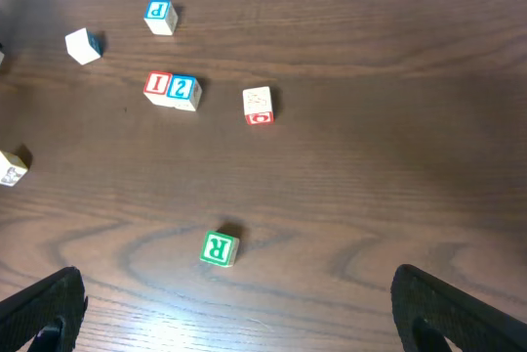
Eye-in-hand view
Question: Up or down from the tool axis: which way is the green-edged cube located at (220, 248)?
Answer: Down

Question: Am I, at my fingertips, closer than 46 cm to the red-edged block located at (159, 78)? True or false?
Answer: True

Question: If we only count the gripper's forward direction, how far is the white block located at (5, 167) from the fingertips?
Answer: 11.2 in

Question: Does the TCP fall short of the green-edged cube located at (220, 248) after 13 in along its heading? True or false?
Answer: False

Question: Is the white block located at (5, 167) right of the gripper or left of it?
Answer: Left

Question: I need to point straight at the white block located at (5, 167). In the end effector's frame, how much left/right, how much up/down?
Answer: 11.2 in to the left and 3.2 in down

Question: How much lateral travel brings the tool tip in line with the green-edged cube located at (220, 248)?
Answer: 0.6 in to the left

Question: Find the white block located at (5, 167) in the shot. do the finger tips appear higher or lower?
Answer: Lower

